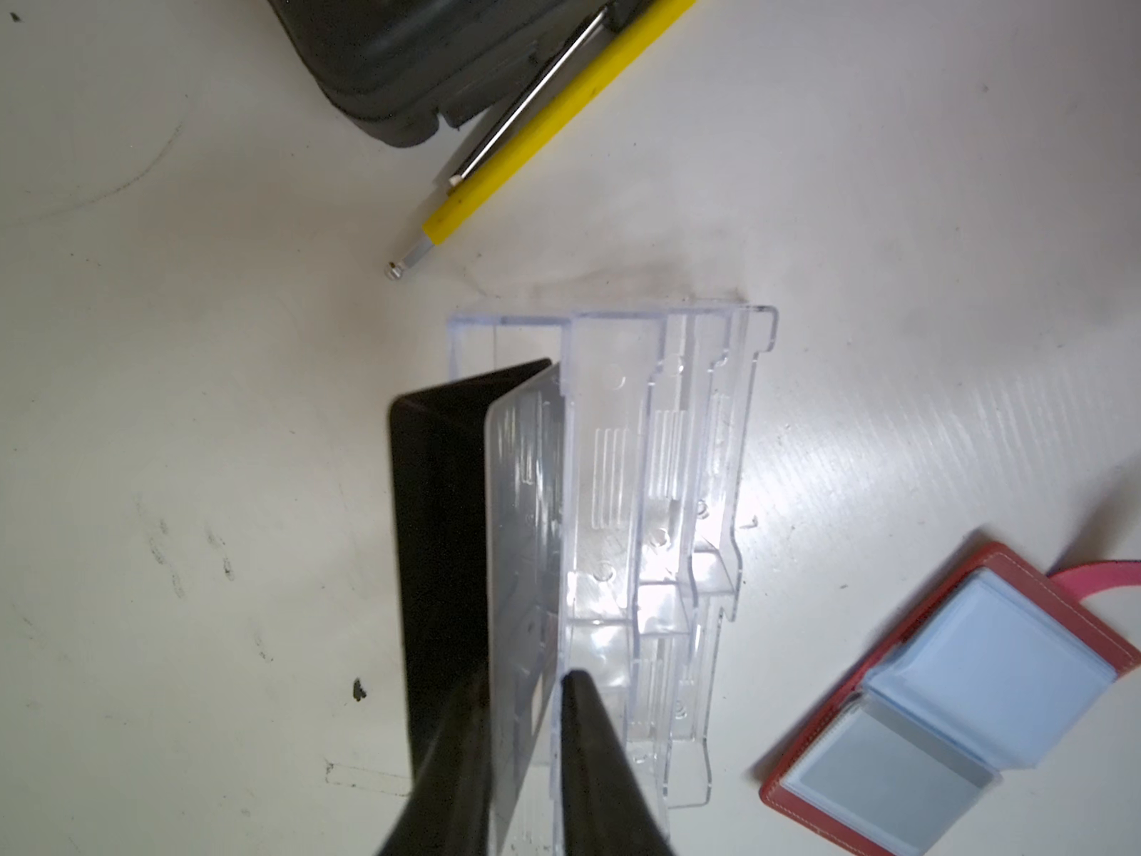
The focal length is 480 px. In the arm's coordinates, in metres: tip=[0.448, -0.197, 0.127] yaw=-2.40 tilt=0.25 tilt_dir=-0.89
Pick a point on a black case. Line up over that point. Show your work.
Black case: at (404, 60)
Going straight down, the gripper lands at: (525, 495)
Gap right in the picture ~ -0.029 m
Gap up in the picture ~ 0.124 m
Picture right, in the arm's axes = (cos(yaw), sin(yaw)) = (cos(-2.40), sin(-2.40)) = (-0.737, -0.675)
Picture up, in the arm's axes = (-sin(yaw), cos(yaw)) = (0.675, -0.737)
Move = gap right * picture right + gap up * picture up = -0.029 * (-0.737, -0.675) + 0.124 * (0.675, -0.737) = (0.105, -0.072) m
Goal = tip + move = (0.448, -0.197) + (0.105, -0.072) = (0.553, -0.269) m
Length of the move = sqrt(0.105**2 + (-0.072)**2) = 0.127 m
Lined up before the move (within 0.02 m)? 0.127 >= 0.02, so no
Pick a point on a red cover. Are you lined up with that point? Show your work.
Red cover: at (994, 557)
Going straight down, the gripper lands at: (525, 495)
Gap right in the picture ~ 0.204 m
Gap up in the picture ~ -0.027 m
Picture right, in the arm's axes = (cos(yaw), sin(yaw)) = (cos(-2.40), sin(-2.40)) = (-0.737, -0.675)
Picture up, in the arm's axes = (-sin(yaw), cos(yaw)) = (0.675, -0.737)
Move = gap right * picture right + gap up * picture up = 0.204 * (-0.737, -0.675) + (-0.027) * (0.675, -0.737) = (-0.169, -0.118) m
Goal = tip + move = (0.448, -0.197) + (-0.169, -0.118) = (0.279, -0.315) m
Length of the move = sqrt((-0.169)**2 + (-0.118)**2) = 0.206 m
Lined up (within 0.02 m)? 0.206 >= 0.02, so no
